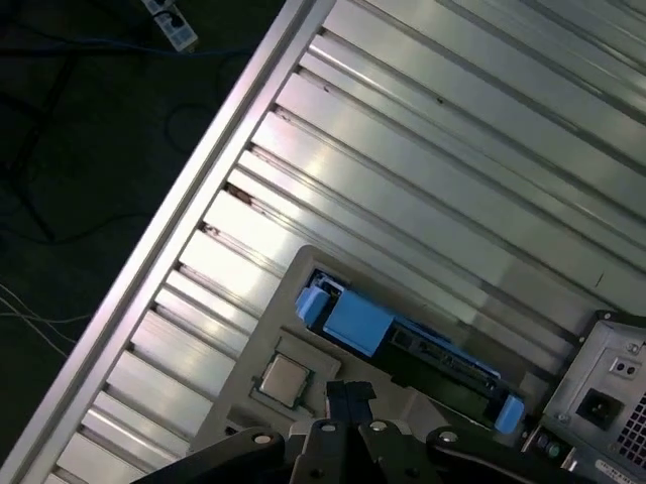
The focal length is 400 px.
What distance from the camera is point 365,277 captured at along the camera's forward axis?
338 mm

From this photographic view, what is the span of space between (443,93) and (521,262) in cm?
16.3

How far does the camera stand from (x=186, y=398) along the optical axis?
339mm

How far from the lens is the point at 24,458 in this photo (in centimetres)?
33.3

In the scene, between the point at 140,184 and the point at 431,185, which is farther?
the point at 140,184

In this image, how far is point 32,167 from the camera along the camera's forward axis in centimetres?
115.4

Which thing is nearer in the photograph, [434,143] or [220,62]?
[434,143]

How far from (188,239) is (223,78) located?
986 mm

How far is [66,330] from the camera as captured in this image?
45.37 inches

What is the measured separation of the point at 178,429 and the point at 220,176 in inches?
8.60

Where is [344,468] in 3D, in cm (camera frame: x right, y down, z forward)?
(0.6, 5.1, 9.1)

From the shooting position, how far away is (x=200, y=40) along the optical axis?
1179 millimetres

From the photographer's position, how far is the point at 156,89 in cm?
116.9

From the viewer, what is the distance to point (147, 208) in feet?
3.81

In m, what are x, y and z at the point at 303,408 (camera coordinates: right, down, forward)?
(-0.014, 0.132, 0.324)

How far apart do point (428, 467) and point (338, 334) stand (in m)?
0.09
